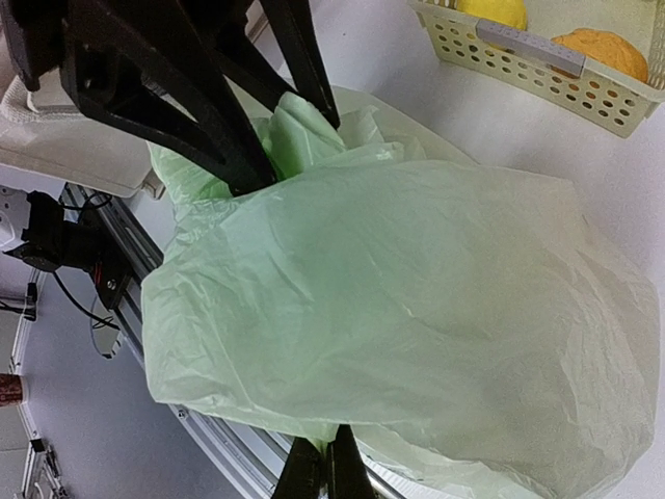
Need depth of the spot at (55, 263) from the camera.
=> 36 centimetres
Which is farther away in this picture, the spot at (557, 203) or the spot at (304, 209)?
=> the spot at (557, 203)
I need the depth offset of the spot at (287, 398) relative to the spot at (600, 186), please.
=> -14 centimetres
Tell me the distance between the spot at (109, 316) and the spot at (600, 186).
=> 56 centimetres
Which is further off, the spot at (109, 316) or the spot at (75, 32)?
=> the spot at (109, 316)
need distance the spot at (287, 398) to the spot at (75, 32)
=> 11 centimetres
